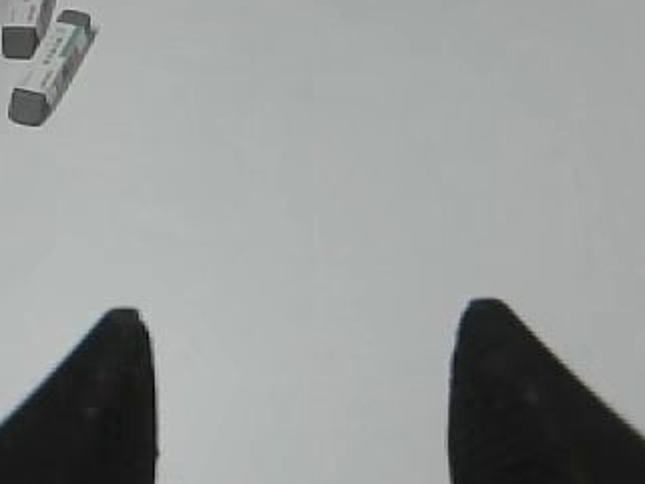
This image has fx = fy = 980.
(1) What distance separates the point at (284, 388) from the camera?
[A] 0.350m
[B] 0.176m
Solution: [A]
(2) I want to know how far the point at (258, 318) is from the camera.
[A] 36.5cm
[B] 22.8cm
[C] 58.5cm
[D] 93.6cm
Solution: [A]
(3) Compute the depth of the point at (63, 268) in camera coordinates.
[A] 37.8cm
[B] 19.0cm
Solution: [A]
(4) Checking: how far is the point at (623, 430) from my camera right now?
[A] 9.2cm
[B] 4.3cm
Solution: [A]
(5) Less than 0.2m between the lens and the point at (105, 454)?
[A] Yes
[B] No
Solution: [A]
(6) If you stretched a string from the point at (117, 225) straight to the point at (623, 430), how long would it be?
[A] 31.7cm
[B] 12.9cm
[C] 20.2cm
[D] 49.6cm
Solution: [A]
